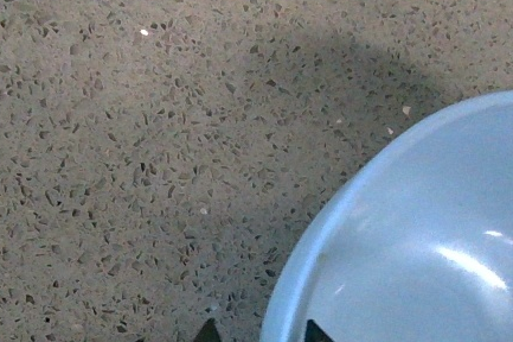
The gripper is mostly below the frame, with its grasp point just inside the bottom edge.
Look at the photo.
lateral gap from the fingertips to the blue bowl @ (x=444, y=265) (mm; positive means right)	64
fingertip advance needed to reach the blue bowl @ (x=444, y=265) (mm)	45
